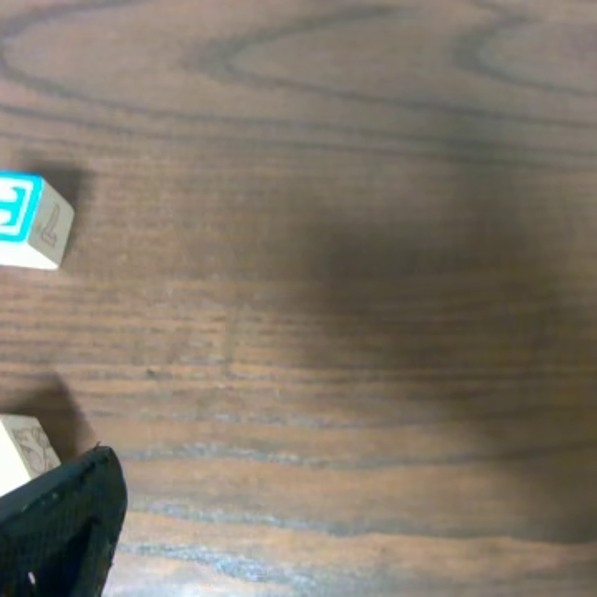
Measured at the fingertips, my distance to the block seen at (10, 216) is 198 mm.
